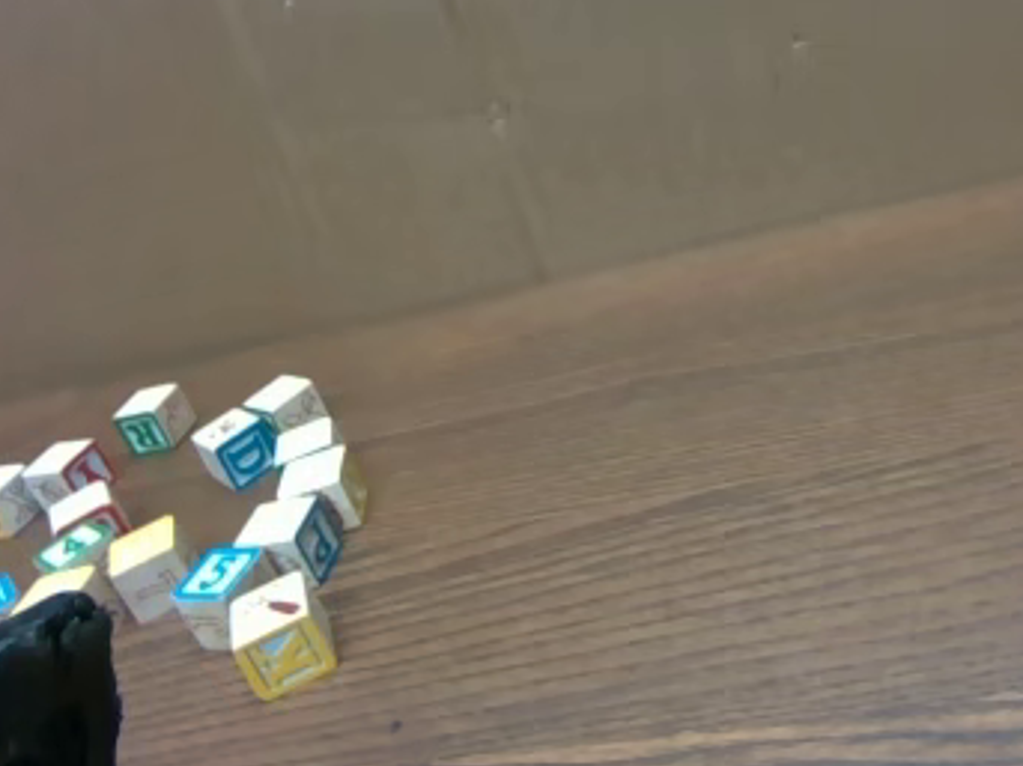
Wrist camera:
If the photo were flipped vertically, which side would the whitish cube near x=147, y=555 be on, left or right?
Left
To tow the whitish cube near x=147, y=555 toward the nearer side edge of the picture, do you pull it right?
No
